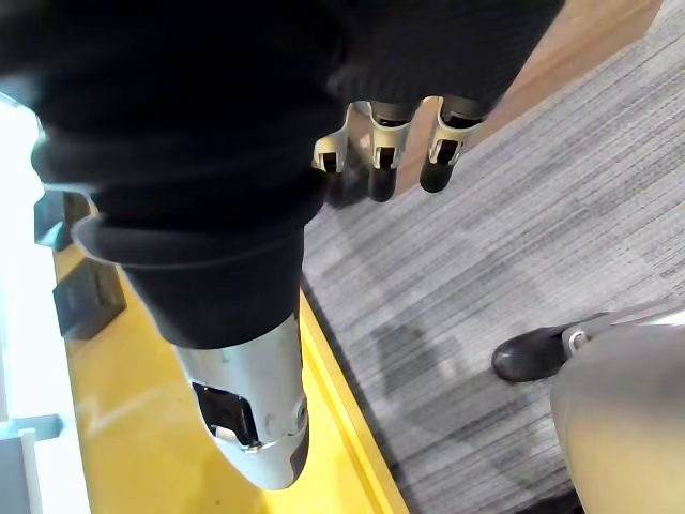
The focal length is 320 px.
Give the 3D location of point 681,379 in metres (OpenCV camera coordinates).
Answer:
(0.096, 0.031, 0.087)

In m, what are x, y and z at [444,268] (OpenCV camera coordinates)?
(0.203, -0.001, 0.590)

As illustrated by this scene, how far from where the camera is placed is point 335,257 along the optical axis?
689 millimetres

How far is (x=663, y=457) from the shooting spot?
7.7 cm

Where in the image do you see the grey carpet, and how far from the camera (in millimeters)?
(514, 214), 561 millimeters

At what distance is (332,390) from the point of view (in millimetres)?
424

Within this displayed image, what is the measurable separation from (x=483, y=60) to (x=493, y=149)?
62.1 centimetres

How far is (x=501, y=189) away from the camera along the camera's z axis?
57.9 centimetres

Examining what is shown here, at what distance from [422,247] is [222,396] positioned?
589mm

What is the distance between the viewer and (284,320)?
0.209 feet

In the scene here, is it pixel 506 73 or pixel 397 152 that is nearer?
pixel 506 73

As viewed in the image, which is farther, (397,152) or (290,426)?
(397,152)

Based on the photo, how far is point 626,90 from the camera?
1.736ft

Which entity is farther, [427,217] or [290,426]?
[427,217]

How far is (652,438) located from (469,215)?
554 millimetres

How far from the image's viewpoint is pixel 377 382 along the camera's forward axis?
23.41 inches

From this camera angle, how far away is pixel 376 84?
0.226 ft

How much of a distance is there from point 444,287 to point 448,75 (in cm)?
54.6
